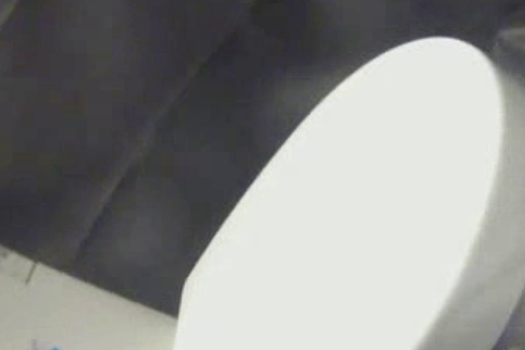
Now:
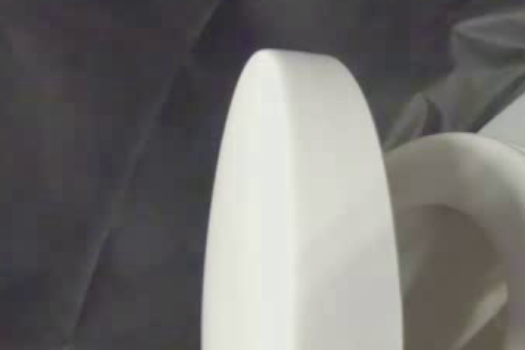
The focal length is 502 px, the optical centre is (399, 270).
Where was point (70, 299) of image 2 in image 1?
[80, 218]
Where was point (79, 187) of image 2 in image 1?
[114, 120]
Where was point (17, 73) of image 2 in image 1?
[84, 3]
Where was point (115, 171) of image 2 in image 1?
[151, 112]
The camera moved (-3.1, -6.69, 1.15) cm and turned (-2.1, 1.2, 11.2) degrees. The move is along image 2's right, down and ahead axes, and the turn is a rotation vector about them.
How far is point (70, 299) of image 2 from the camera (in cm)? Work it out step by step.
In image 1: (80, 218)
Lens distortion: too large to triangulate
Estimated depth: about 85.4 cm
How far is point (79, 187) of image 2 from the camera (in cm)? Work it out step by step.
In image 1: (114, 120)
Lens distortion: too large to triangulate
Estimated depth: about 74.9 cm
